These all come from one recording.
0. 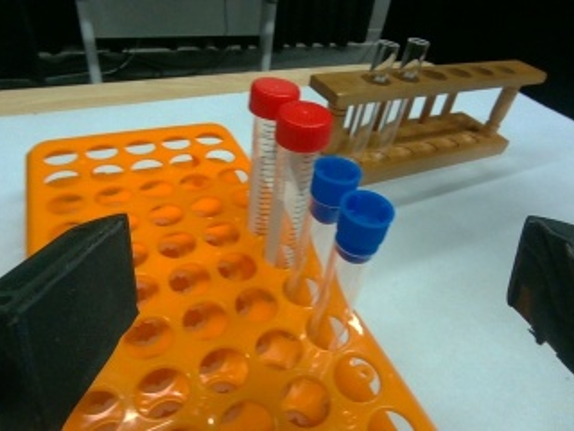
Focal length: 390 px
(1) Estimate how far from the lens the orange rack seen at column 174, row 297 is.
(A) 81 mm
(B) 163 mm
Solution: (B) 163 mm
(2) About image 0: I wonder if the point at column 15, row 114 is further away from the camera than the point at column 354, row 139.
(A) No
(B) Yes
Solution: (B) Yes
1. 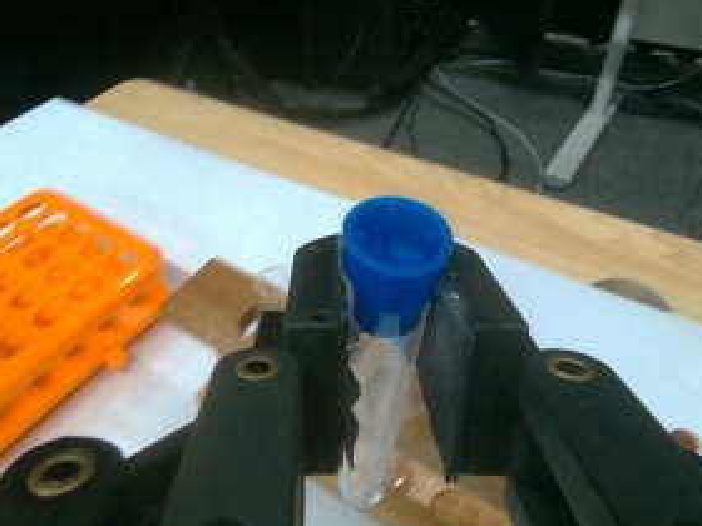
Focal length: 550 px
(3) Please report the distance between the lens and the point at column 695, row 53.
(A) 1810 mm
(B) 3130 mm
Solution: (A) 1810 mm
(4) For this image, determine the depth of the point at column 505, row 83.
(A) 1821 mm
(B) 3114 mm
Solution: (A) 1821 mm
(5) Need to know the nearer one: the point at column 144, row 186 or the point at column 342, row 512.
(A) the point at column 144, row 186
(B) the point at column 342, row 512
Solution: (B) the point at column 342, row 512
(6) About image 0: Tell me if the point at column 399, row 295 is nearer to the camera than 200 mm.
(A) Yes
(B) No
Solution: (B) No
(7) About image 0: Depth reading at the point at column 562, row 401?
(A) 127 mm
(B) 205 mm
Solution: (B) 205 mm
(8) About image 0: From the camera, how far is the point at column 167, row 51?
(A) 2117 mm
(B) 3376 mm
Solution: (A) 2117 mm
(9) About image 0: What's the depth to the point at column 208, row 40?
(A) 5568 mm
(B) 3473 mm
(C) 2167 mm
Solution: (C) 2167 mm
